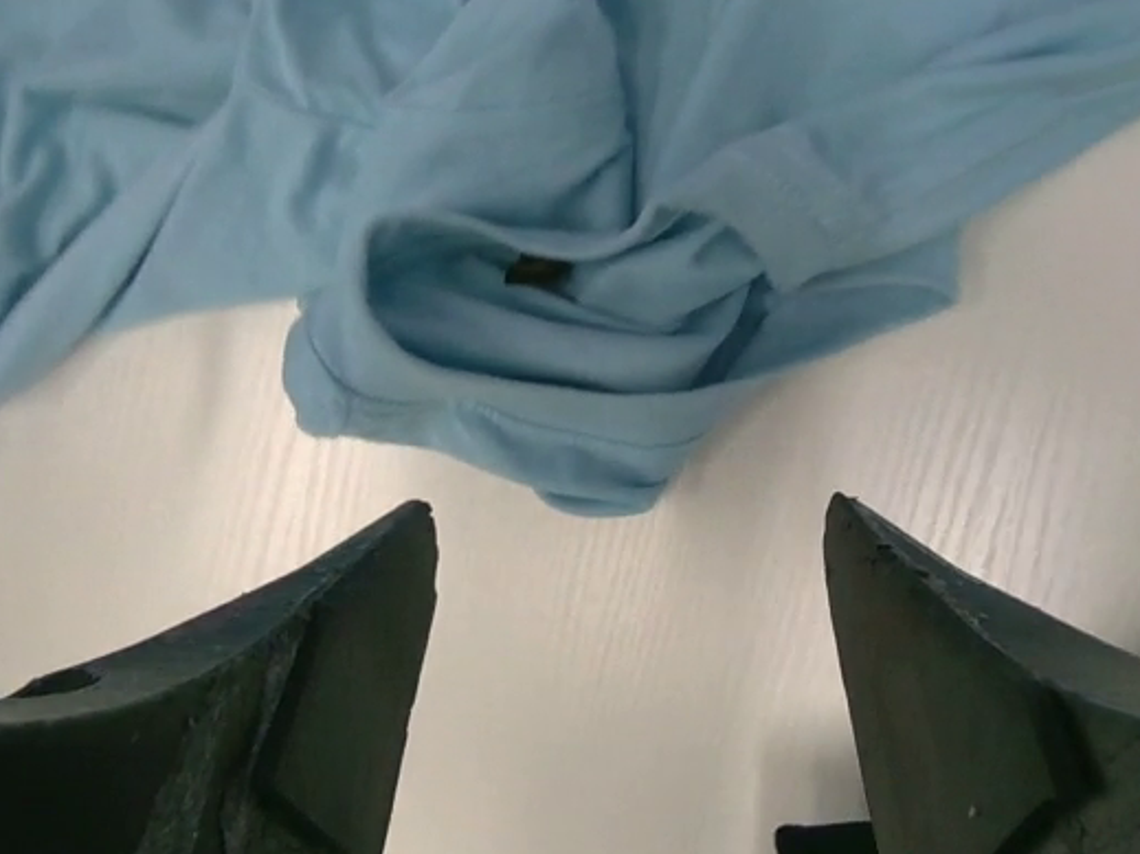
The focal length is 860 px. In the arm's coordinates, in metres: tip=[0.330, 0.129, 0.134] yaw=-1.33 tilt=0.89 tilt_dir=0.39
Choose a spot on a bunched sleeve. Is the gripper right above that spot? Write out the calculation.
Bunched sleeve: pixel (545, 339)
Going straight down, the gripper lands at: (710, 466)
Error right in the picture ≈ -0.047 m
Error up in the picture ≈ 0.038 m
Picture right, in the arm's axes = (cos(yaw), sin(yaw)) = (cos(-1.33), sin(-1.33)) = (0.238, -0.971)
Picture up, in the arm's axes = (-sin(yaw), cos(yaw)) = (0.971, 0.238)
Move = error right × picture right + error up × picture up = -0.047 × (0.238, -0.971) + 0.038 × (0.971, 0.238) = (0.026, 0.055) m
Target = tip + move = (0.330, 0.129) + (0.026, 0.055) = (0.356, 0.184) m
Distance to move = √(0.026² + 0.055²) = 0.061 m
Lined up (within 0.02 m)? 0.061 ≥ 0.02, so no
